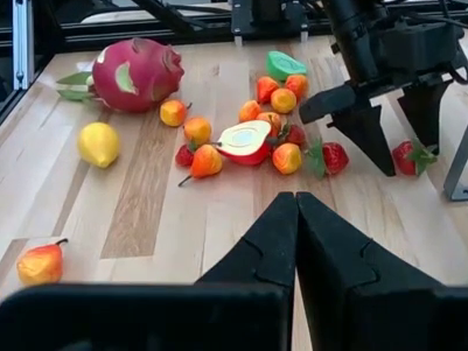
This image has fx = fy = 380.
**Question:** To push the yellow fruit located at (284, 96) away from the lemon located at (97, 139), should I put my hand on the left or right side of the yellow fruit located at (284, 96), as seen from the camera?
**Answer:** left

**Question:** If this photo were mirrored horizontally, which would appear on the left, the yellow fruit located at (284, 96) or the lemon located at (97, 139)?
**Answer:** the yellow fruit

